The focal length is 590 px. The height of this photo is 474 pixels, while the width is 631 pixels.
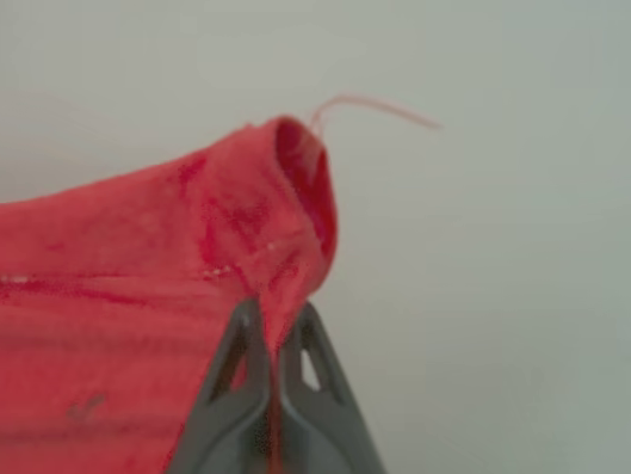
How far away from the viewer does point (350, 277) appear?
0.26 m

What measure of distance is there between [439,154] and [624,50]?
6.9cm

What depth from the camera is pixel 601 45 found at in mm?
208

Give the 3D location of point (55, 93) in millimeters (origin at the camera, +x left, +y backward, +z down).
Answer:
(102, -226, -57)

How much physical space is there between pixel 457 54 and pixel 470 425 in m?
0.20

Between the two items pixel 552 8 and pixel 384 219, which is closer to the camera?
pixel 552 8

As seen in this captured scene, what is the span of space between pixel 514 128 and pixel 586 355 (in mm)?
123

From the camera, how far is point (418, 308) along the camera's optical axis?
0.27 meters

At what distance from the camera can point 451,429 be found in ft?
1.03

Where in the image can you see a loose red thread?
(376, 105)

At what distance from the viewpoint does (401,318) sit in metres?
0.27

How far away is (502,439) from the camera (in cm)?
31.6

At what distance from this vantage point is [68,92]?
0.738ft

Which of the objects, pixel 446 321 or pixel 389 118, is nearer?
pixel 389 118

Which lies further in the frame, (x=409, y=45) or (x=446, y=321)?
(x=446, y=321)

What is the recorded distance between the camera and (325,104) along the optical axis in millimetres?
223

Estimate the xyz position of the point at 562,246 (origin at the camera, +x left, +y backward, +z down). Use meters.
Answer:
(-0.102, -0.249, 0.004)

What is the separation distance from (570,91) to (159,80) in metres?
0.15
